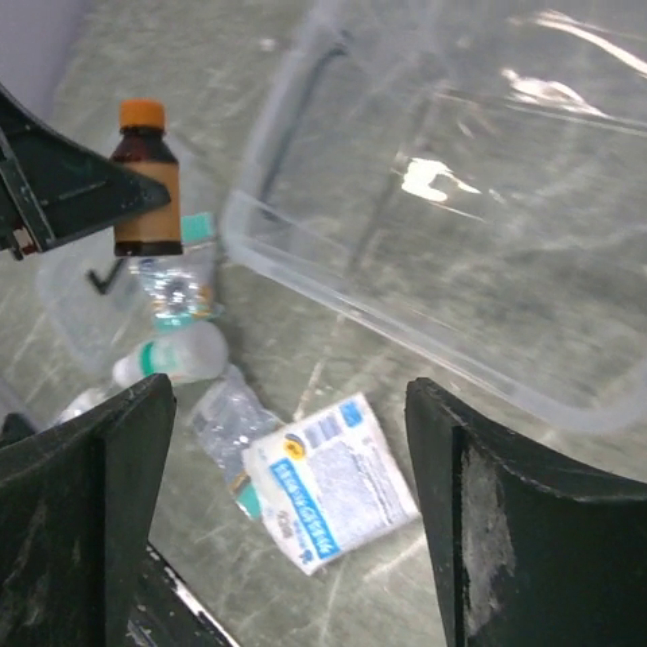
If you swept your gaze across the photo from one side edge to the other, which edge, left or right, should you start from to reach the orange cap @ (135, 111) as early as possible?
left
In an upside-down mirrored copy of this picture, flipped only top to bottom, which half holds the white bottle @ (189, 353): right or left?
left
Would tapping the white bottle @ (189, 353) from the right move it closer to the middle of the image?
no
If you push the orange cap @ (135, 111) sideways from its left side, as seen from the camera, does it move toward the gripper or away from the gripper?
toward the gripper
